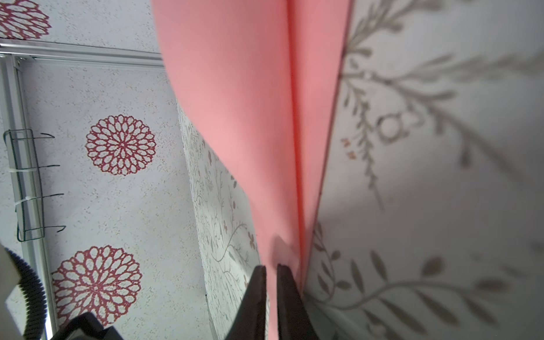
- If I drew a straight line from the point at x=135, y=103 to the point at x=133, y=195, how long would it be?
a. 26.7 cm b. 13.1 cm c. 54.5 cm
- a
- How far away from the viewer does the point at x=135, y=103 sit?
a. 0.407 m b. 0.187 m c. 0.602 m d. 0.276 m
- c
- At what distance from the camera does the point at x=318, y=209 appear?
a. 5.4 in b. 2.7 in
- b
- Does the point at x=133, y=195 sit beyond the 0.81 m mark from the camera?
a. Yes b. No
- b
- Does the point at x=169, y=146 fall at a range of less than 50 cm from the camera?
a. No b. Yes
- a
